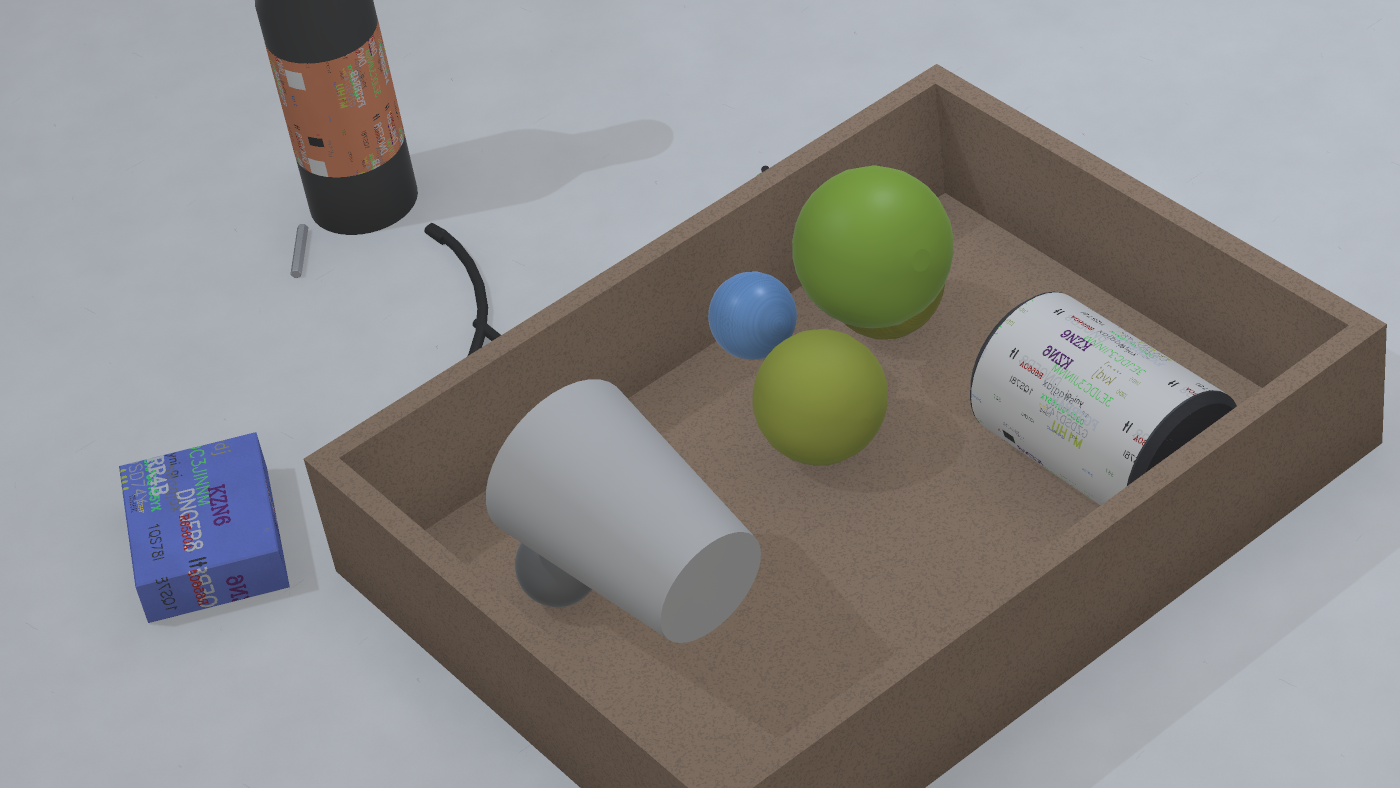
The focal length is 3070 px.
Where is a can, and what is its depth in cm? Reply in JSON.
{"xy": [1086, 395], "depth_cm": 139.1}
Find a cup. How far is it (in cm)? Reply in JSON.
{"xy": [621, 512], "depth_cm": 132.2}
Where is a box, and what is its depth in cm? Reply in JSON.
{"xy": [202, 527], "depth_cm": 146.3}
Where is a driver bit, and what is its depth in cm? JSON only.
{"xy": [299, 251], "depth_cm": 164.3}
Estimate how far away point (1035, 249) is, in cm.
157.5
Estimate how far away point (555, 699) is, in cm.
131.5
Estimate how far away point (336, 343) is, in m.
1.592
